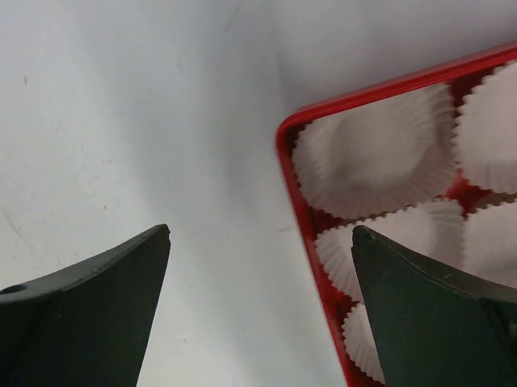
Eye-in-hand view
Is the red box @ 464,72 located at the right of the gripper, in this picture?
yes
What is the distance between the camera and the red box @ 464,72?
about 14.8cm
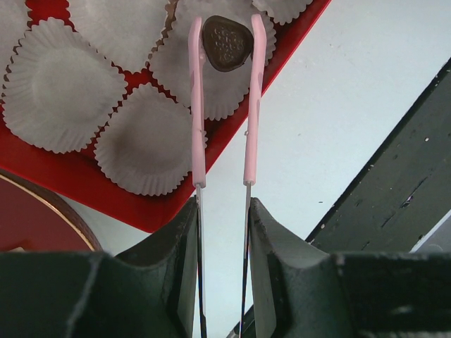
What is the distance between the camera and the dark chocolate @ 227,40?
about 15.9cm
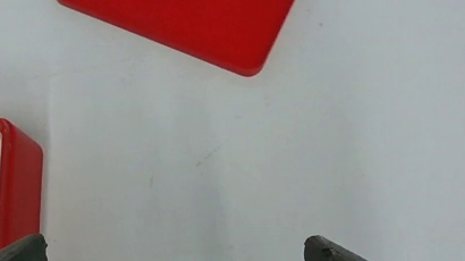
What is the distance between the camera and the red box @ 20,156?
about 31.9cm
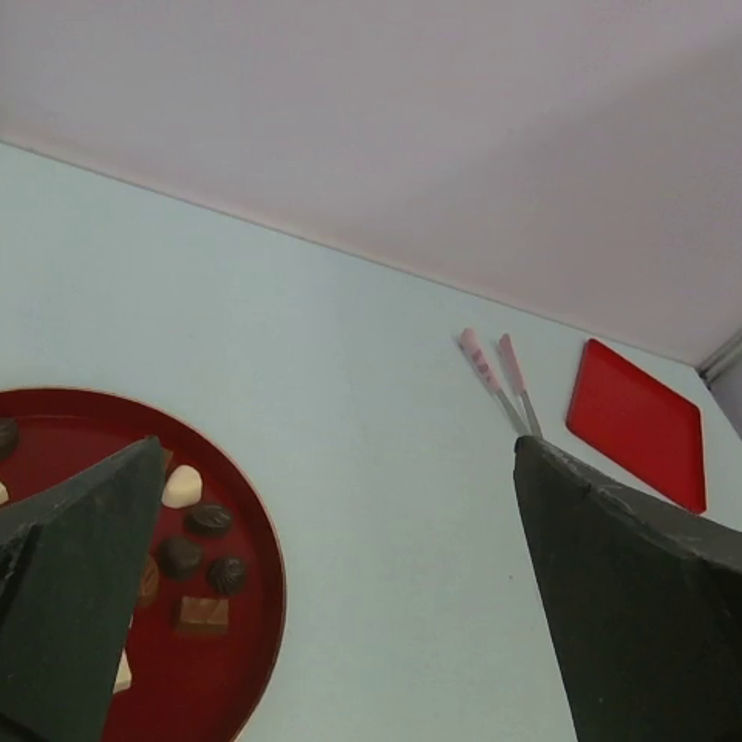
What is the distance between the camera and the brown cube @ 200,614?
about 39.9cm
